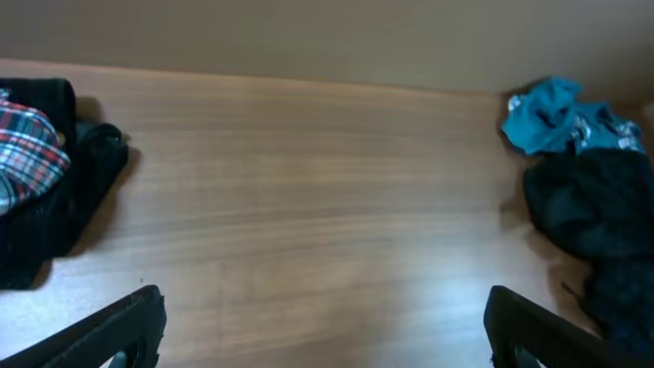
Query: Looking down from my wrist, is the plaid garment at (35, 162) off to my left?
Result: yes
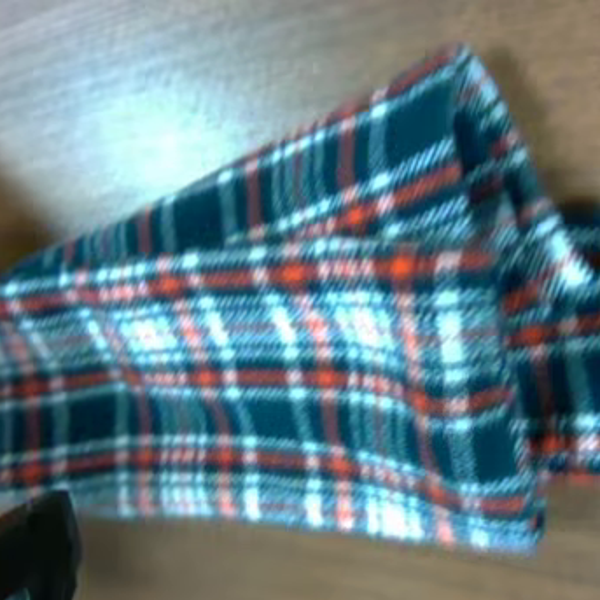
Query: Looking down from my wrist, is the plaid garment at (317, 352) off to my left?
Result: yes
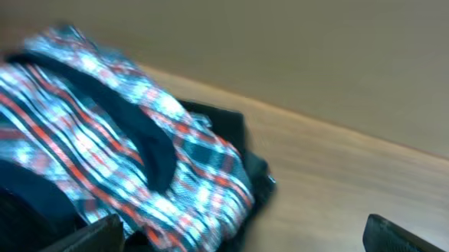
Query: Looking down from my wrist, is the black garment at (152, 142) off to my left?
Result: yes
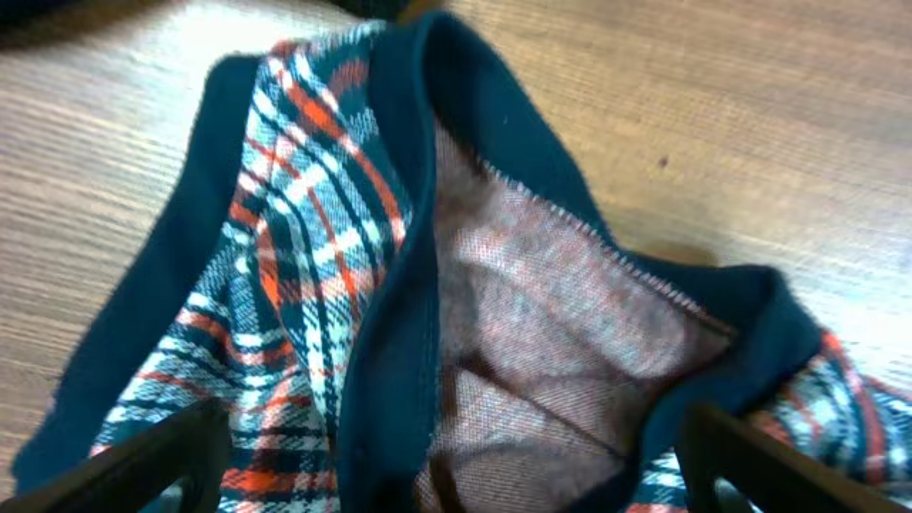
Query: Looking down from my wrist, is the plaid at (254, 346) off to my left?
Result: yes
